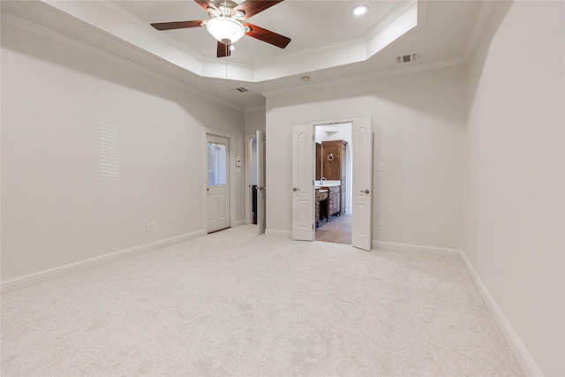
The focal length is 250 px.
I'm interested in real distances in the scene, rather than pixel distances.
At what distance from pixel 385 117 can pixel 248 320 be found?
11.3 feet

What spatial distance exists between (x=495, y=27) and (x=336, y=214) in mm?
5689

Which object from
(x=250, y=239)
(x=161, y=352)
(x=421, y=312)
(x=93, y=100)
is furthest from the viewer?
(x=250, y=239)

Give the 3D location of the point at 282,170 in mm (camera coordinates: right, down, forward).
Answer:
(8, -336, 4758)

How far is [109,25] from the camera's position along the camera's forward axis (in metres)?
2.82

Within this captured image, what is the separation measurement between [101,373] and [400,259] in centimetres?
337

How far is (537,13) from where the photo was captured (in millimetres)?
1438

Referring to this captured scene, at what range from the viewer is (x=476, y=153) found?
9.04 ft

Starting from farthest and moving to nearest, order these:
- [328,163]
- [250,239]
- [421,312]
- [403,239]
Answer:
[328,163]
[250,239]
[403,239]
[421,312]

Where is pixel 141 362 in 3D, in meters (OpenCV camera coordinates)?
(-0.88, 1.09, 1.57)

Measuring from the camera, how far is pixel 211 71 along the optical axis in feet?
13.4

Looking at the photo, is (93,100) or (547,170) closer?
(547,170)

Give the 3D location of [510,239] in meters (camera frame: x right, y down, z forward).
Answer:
(1.60, 0.36, 1.75)

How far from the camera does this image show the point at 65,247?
294cm

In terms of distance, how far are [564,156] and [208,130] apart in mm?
4880

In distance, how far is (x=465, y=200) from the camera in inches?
127

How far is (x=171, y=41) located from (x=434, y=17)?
3.26 meters

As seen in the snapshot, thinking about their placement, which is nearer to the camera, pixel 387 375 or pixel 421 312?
pixel 387 375

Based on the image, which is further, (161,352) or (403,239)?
(403,239)

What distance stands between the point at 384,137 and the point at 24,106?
4484 mm

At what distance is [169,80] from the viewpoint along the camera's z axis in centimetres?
415

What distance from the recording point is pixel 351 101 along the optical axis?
163 inches

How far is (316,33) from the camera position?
11.0 ft
